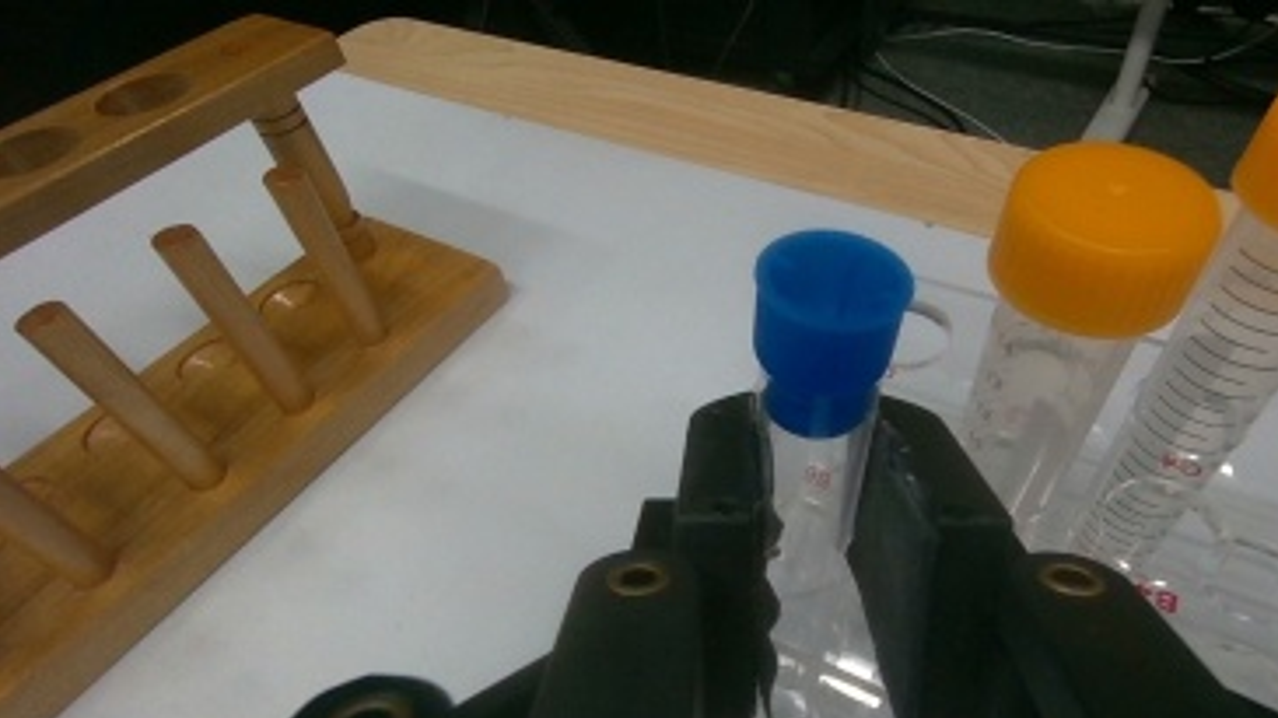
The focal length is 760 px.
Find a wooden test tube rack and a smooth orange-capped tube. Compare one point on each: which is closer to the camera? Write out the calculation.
Wooden test tube rack: pixel (131, 502), depth ≈ 19.5 cm
Smooth orange-capped tube: pixel (1108, 222), depth ≈ 7.4 cm
Depths: 7.4 < 19.5
Answer: smooth orange-capped tube
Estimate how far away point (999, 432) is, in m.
0.086
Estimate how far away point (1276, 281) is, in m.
0.094
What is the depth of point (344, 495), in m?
0.212
